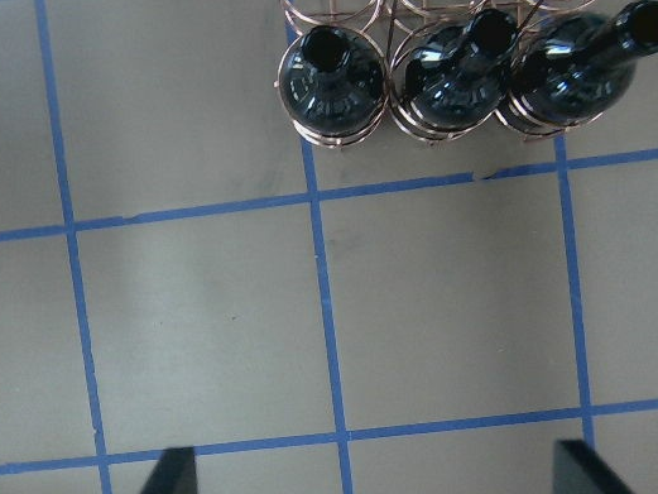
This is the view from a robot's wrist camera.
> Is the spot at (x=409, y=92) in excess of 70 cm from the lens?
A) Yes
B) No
B
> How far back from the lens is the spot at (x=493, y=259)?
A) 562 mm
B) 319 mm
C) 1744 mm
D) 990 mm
A
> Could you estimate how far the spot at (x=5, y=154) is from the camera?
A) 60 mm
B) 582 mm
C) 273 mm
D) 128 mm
B
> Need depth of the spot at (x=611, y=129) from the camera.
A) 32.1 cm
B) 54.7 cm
B
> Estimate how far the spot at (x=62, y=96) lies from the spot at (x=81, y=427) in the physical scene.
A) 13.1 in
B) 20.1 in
A
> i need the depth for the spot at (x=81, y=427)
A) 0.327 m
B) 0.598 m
B
